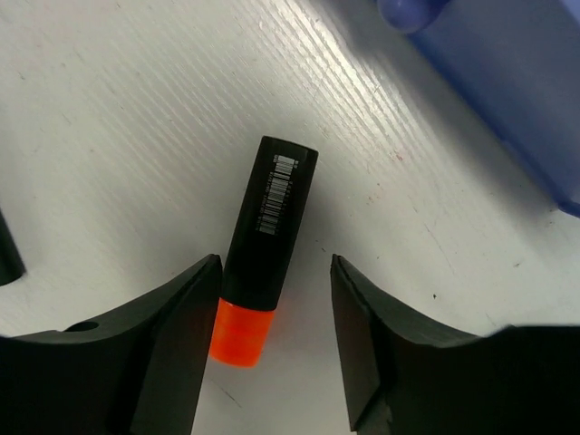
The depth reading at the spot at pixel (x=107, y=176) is 15.5 centimeters.
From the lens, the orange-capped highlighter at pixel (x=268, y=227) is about 14.6 centimeters away.
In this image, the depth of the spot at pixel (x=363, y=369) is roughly 8.7 centimeters.
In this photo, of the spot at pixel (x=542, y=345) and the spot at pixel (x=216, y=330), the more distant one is the spot at pixel (x=216, y=330).
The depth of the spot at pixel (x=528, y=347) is 3.3 centimeters.
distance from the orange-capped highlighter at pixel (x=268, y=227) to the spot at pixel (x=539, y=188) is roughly 11.9 centimeters
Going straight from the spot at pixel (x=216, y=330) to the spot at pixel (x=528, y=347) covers 14.4 centimeters.
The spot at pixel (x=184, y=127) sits 14.8 centimeters from the camera.
